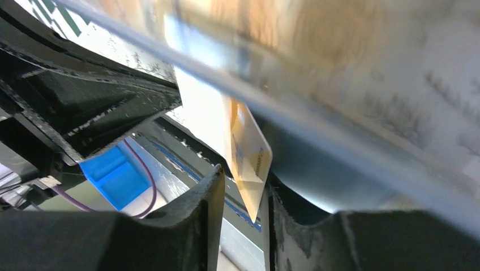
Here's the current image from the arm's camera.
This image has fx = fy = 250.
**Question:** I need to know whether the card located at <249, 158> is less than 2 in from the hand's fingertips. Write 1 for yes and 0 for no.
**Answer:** 1

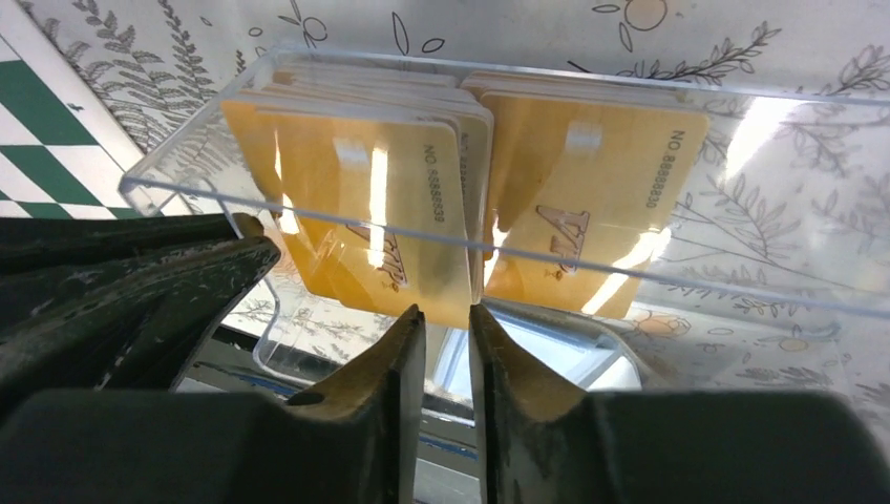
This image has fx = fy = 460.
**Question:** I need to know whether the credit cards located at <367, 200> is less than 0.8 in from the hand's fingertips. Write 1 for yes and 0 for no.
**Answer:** 0

